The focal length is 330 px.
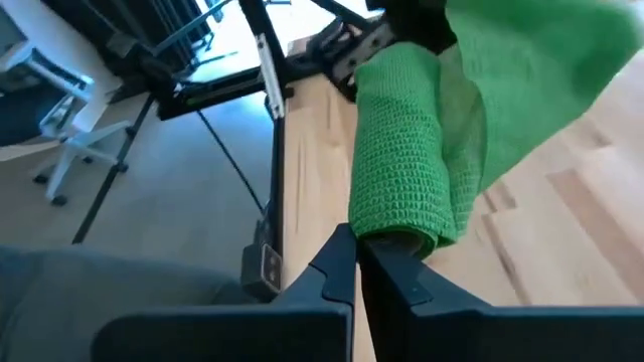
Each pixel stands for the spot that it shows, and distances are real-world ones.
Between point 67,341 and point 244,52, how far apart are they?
8.045 ft

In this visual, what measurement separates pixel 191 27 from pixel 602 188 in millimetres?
2940

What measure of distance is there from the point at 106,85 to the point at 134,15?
0.791 m

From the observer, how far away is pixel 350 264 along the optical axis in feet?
0.247

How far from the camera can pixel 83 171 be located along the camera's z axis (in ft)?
6.769

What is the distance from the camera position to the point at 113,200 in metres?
1.780

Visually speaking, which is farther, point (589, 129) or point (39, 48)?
point (39, 48)

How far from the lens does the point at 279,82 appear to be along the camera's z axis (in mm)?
624

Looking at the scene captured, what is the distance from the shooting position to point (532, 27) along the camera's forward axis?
0.123 m

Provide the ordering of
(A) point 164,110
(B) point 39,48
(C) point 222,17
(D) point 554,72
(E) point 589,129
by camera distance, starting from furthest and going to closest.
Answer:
(C) point 222,17 > (B) point 39,48 > (A) point 164,110 > (E) point 589,129 > (D) point 554,72

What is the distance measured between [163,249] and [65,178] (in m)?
1.179

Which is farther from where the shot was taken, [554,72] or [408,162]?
[554,72]

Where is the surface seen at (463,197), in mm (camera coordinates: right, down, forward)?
(45, 5, 107)

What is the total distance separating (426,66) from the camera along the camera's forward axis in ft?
0.393

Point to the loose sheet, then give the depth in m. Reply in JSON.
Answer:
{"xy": [533, 80], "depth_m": 0.121}

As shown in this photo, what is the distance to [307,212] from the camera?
422 mm

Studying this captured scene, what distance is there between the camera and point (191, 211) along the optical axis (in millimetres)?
1558

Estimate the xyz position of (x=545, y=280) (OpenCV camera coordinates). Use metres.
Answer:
(0.201, 0.090, 0.296)
